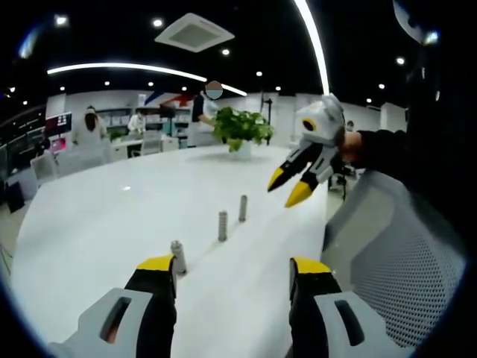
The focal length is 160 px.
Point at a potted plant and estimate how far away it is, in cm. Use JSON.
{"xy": [241, 127], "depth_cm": 82.6}
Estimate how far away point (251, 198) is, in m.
0.465
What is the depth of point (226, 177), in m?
0.638
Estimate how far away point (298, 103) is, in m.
3.982
